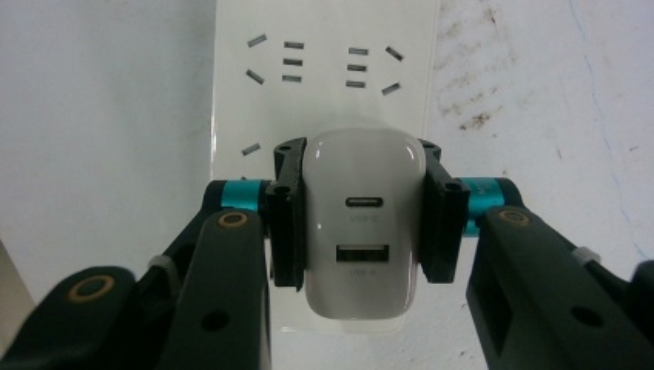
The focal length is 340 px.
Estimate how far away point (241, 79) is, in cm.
13.1
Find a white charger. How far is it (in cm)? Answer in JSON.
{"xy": [364, 162], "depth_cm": 9.2}
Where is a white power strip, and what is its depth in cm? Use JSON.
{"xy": [326, 62], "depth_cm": 13.1}
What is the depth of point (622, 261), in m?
0.180
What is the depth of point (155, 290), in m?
0.064
